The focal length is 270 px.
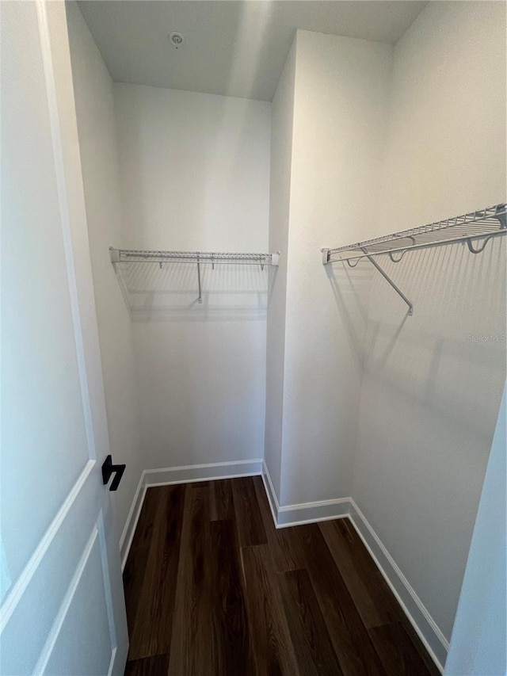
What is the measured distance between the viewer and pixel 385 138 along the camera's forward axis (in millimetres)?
1391

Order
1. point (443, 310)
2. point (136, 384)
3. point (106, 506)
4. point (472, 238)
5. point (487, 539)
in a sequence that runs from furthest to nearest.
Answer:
point (136, 384)
point (443, 310)
point (106, 506)
point (472, 238)
point (487, 539)

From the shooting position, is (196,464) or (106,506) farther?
(196,464)

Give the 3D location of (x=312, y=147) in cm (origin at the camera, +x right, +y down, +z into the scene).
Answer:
(29, -94, 133)

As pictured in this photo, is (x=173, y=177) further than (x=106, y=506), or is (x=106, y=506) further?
(x=173, y=177)

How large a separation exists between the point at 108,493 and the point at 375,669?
4.33ft

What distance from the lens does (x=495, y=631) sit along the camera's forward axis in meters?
0.42

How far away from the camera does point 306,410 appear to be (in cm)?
160

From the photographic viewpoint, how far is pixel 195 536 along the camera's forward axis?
166 cm

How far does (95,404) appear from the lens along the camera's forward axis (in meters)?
0.84

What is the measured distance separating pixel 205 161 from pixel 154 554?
2377mm

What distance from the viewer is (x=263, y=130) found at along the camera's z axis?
5.61 ft

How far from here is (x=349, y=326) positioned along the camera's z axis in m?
1.55

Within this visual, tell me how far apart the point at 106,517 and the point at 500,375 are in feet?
4.55

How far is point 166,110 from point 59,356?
5.54 feet

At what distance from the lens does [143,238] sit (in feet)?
5.54

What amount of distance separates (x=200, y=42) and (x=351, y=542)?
2821mm

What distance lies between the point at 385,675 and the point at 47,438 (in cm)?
160

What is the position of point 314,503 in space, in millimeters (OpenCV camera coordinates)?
(404, 1090, 1769)

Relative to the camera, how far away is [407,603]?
1288 millimetres

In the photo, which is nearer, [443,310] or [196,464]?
[443,310]

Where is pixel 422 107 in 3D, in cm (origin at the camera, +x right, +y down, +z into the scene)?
(73, -100, 116)

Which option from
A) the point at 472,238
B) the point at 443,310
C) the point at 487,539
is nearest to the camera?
the point at 487,539
